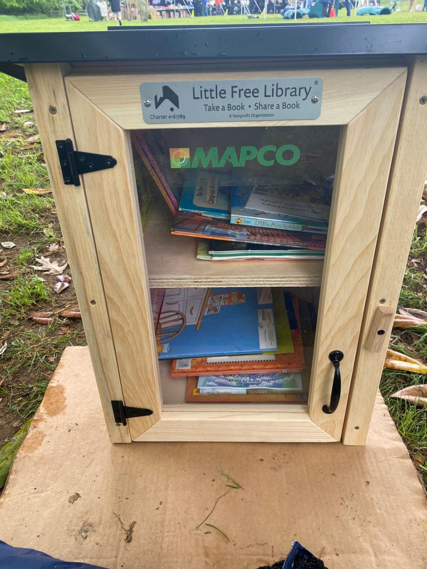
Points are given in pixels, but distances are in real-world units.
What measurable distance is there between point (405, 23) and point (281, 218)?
13.7 inches

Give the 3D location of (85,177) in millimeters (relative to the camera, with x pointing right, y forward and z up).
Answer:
(-184, 625, 154)

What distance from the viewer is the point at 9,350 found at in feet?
4.33

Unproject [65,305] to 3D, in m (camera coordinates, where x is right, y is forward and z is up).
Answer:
(-0.51, 1.50, -0.07)

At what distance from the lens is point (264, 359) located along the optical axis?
953mm

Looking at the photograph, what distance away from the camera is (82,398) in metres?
1.07

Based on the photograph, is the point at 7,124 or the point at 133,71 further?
the point at 7,124

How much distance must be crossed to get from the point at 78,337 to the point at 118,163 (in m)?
0.86

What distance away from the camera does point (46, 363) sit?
128cm

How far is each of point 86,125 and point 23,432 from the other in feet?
2.53

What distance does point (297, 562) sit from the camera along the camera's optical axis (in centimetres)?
61

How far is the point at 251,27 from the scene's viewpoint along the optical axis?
1.67ft

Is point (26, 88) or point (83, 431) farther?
point (26, 88)

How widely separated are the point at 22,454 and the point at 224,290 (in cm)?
58

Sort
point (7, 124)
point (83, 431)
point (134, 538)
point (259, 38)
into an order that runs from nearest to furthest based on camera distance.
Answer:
1. point (259, 38)
2. point (134, 538)
3. point (83, 431)
4. point (7, 124)

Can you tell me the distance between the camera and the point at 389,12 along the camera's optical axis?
1.78 feet

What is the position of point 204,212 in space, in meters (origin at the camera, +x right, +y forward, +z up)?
(-0.02, 0.80, 0.13)

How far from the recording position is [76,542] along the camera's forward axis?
79 centimetres

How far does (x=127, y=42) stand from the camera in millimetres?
511

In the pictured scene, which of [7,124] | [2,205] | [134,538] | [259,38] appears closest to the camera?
[259,38]

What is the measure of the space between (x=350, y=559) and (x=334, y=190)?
0.63 m

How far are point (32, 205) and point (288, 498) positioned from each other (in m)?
1.66
